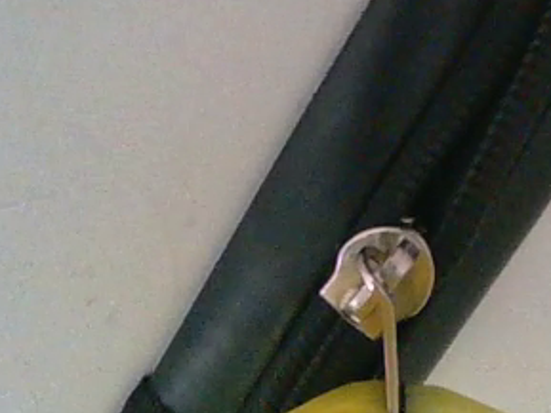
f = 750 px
camera-to-pixel (x=525, y=82) distance = 8.4 centimetres.
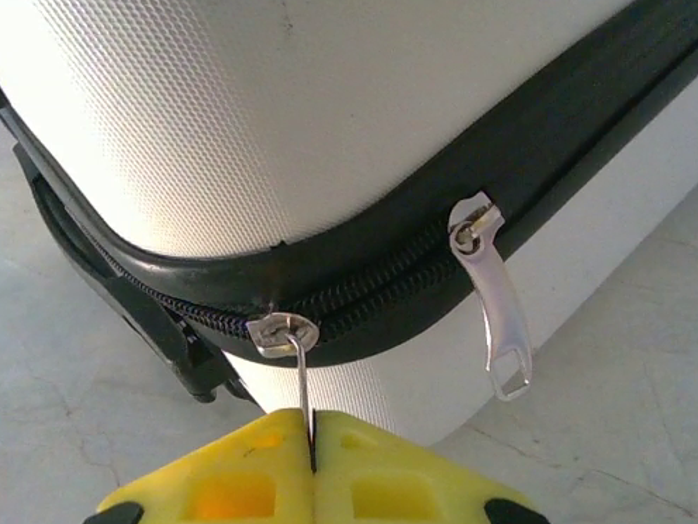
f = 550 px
camera-to-pixel (x=54, y=54) distance = 7.5 centimetres.
